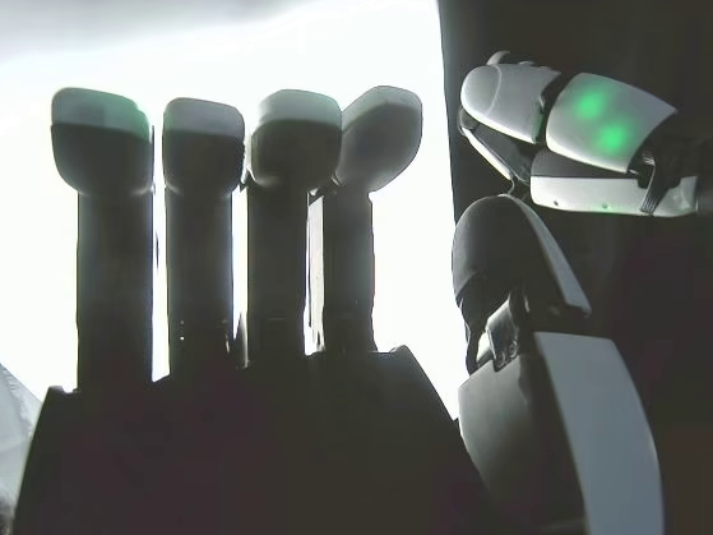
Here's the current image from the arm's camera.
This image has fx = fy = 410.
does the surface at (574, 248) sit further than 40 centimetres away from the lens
yes
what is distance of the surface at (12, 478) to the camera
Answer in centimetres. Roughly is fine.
36
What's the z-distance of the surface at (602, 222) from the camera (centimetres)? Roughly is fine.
83
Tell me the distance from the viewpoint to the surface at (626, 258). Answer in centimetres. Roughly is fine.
86
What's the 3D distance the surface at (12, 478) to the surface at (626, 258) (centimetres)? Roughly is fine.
107
